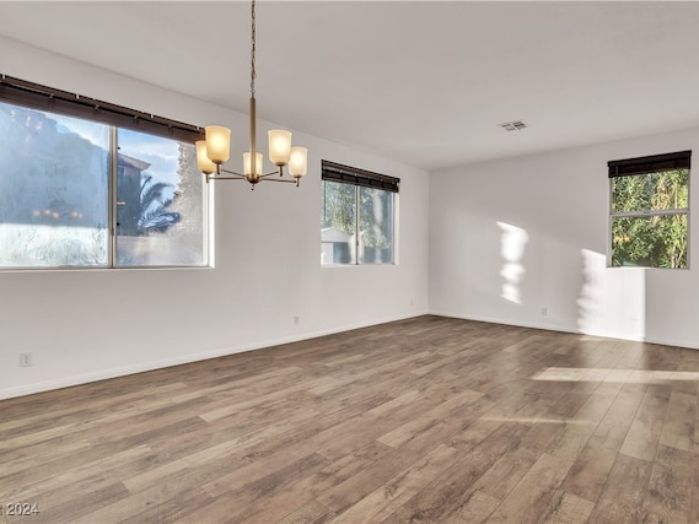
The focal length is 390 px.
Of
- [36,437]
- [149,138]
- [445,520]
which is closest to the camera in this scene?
[445,520]

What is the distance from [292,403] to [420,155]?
14.5ft

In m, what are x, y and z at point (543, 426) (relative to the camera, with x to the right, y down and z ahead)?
(1.27, 1.08, 2.51)

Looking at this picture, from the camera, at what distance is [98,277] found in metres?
3.42

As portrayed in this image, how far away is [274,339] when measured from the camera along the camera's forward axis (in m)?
4.74

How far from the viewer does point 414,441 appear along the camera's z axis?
7.64ft

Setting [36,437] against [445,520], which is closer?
[445,520]

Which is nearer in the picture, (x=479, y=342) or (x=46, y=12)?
(x=46, y=12)

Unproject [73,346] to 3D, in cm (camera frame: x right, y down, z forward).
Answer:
(-228, 70, 330)

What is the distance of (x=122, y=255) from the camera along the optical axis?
3.64m

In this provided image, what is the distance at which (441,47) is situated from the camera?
2.89m

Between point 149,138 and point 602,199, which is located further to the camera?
point 602,199

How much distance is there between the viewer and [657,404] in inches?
112

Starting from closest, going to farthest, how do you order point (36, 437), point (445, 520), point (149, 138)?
point (445, 520), point (36, 437), point (149, 138)

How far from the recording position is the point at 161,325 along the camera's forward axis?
3.80m

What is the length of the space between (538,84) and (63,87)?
4028 mm

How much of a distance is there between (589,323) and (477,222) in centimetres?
227

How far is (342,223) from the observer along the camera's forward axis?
5.78m

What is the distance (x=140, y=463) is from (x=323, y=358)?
221 cm

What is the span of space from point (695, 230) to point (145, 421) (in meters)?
6.00

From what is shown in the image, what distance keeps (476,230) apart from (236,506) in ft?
18.7

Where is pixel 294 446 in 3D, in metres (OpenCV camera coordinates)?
(-0.32, 1.08, 2.28)

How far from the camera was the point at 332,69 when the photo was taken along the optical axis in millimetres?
3292
